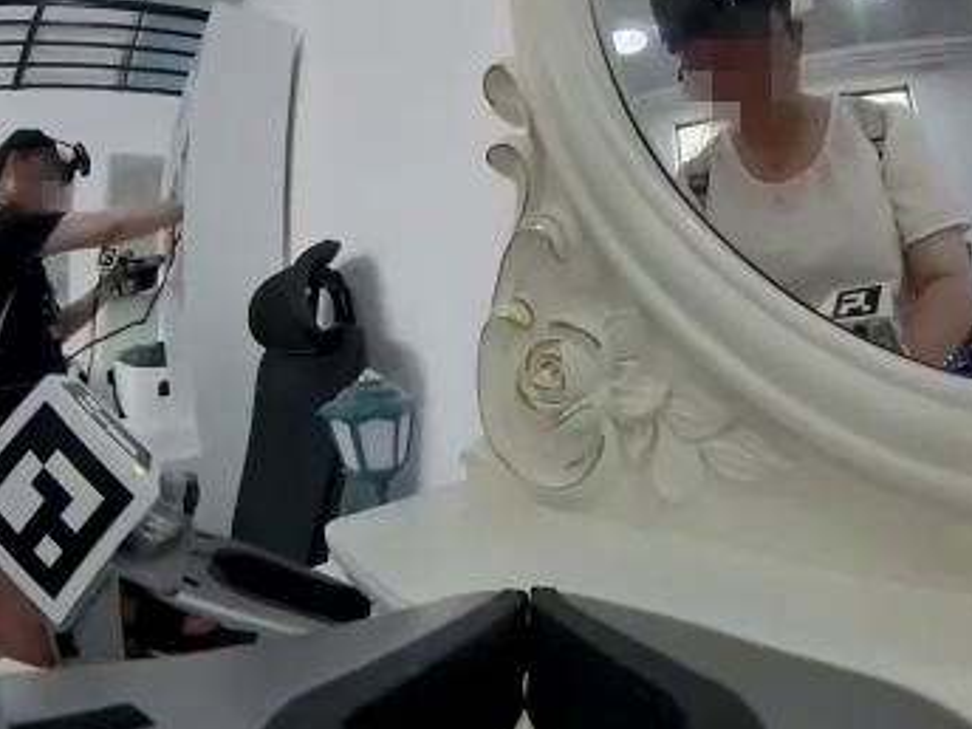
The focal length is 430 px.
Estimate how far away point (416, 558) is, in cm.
22.7
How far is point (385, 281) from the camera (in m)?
0.602
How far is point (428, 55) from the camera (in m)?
0.498
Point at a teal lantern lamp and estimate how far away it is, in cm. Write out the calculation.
Position in the image: (371, 422)
Edge pixels: (339, 396), (405, 462)
Size in pixels = sqrt((405 - 339)^2 + (462 - 396)^2) = 93 px
Real size: about 7.5 cm
Distance from the camera = focal length * real size / size in pixels = 430 * 7.5 / 93 = 34.7 cm
